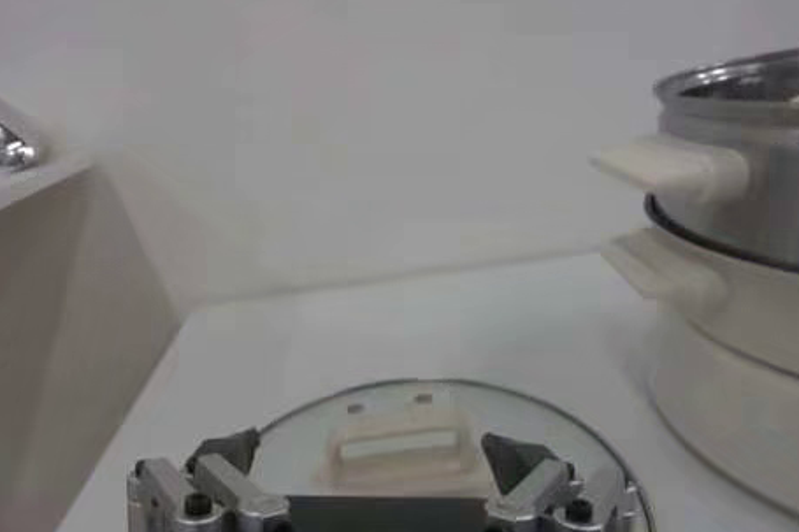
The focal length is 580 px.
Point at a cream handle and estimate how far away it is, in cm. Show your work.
Location: (673, 167)
Edge pixels: (599, 152), (747, 183)
Size in pixels = √((747 − 599)² + (183 − 152)²) = 151 px
Actual size ≈ 7.9 cm
Distance from the camera = focal length × actual size ÷ size in pixels = 580 × 7.9 ÷ 151 = 30.3 cm
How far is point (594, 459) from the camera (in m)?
0.375
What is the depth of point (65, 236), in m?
0.684
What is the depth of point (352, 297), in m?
0.659
